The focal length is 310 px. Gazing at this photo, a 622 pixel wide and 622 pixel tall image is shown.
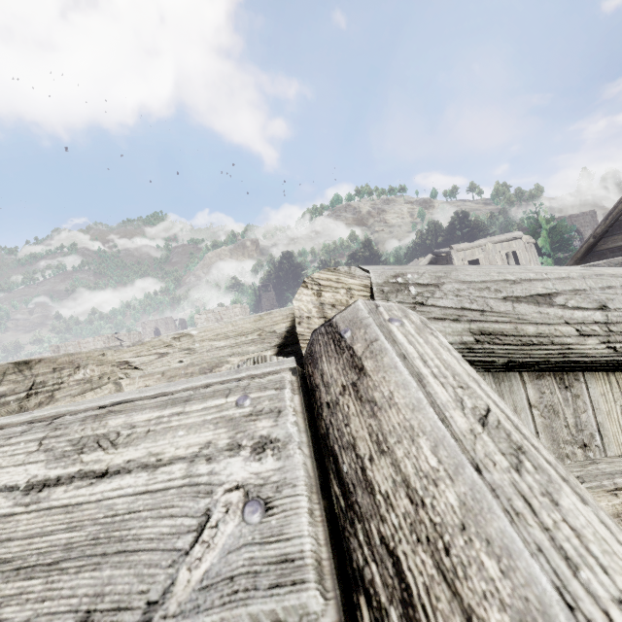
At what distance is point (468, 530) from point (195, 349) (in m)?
3.33

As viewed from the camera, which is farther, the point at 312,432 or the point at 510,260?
the point at 510,260

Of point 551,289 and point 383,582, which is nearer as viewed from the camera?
point 383,582

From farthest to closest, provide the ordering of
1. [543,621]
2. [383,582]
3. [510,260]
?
[510,260] > [383,582] > [543,621]

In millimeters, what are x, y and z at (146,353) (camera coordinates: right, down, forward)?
(-1790, 459, 3379)

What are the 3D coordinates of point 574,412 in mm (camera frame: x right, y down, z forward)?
(992, 382, 1169)

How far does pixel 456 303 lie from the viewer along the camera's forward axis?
1.08 meters

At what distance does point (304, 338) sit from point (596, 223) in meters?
46.6

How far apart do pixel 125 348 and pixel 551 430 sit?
3.65 m

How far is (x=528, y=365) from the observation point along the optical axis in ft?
3.72

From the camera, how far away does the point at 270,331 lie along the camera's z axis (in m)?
3.39

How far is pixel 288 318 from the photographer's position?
339 cm

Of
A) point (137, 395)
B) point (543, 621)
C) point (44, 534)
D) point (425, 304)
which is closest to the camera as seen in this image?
point (543, 621)

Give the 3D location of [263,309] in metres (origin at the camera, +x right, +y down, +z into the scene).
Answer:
(-10.98, -0.34, 72.44)

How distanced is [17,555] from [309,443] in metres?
0.57

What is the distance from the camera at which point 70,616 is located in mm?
480

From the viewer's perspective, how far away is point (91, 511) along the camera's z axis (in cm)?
62

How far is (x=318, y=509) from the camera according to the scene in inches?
21.9

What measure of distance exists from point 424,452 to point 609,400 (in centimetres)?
118

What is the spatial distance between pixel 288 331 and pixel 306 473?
2786 millimetres

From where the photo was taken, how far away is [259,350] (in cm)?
339

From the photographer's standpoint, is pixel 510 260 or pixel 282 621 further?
pixel 510 260

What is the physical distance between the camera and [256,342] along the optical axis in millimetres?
3391
